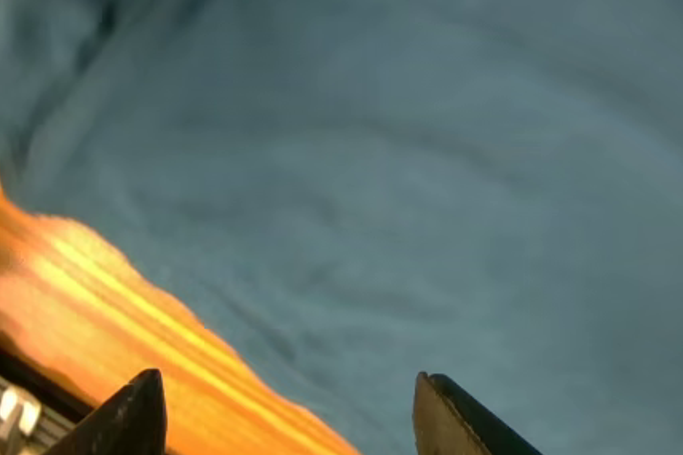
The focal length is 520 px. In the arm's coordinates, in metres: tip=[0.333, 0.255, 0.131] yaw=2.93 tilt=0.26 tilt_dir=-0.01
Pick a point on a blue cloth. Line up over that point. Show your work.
Blue cloth: at (431, 138)
Going straight down, the gripper lands at: (389, 138)
Offset right in the picture ~ 0.017 m
Offset up in the picture ~ 0.002 m
Picture right, in the arm's axes = (cos(yaw), sin(yaw)) = (cos(2.93), sin(2.93)) = (-0.978, 0.210)
Picture up, in the arm's axes = (-sin(yaw), cos(yaw)) = (-0.210, -0.978)
Move = offset right * picture right + offset up * picture up = 0.017 * (-0.978, 0.210) + 0.002 * (-0.210, -0.978) = (-0.017, 0.002) m
Target = tip + move = (0.333, 0.255) + (-0.017, 0.002) = (0.316, 0.257) m
Length of the move = sqrt((-0.017)**2 + 0.002**2) = 0.017 m
Already lined up (within 0.02 m)? 0.017 < 0.02, so yes
